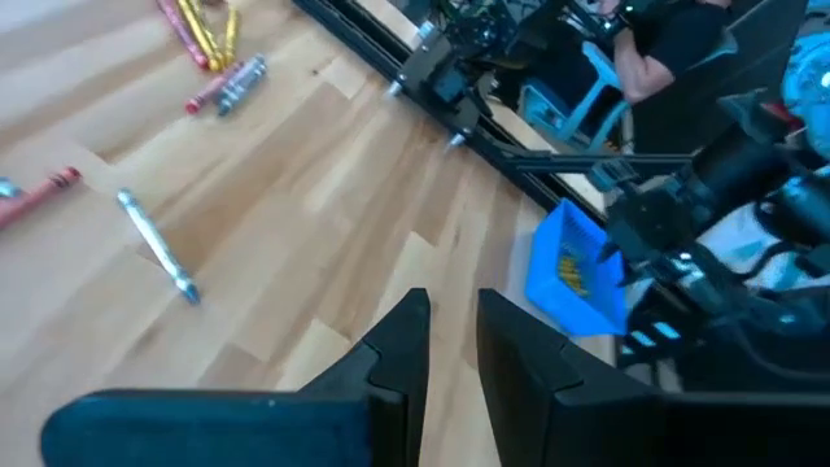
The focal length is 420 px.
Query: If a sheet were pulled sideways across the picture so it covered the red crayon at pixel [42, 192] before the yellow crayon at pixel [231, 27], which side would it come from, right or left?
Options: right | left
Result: left
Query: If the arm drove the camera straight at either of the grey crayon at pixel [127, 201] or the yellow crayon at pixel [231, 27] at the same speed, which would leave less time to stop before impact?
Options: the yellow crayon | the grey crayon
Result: the grey crayon
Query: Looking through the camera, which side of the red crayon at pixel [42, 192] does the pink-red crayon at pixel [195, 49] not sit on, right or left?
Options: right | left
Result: left
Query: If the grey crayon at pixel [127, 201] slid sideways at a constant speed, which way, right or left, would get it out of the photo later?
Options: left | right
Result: right
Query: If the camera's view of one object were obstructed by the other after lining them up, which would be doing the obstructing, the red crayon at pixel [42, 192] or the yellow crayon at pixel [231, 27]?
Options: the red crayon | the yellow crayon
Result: the red crayon
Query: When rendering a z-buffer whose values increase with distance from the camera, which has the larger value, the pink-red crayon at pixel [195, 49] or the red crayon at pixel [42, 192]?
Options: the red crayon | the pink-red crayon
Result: the pink-red crayon
